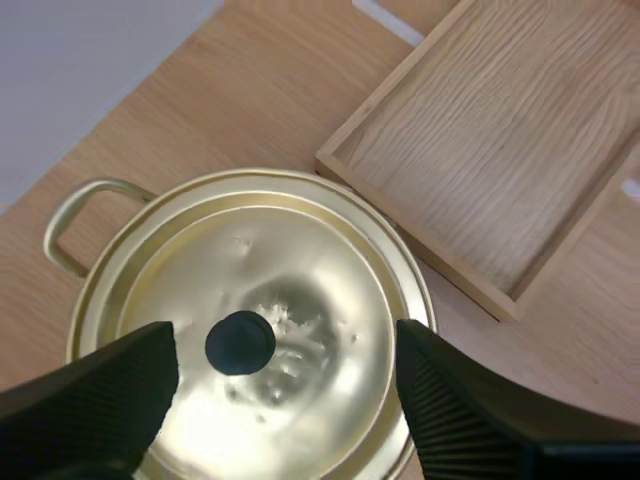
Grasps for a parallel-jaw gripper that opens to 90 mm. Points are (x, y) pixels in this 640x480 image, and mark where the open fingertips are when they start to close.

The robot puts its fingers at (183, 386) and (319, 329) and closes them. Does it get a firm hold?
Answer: Yes

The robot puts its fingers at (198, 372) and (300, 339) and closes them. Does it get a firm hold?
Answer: Yes

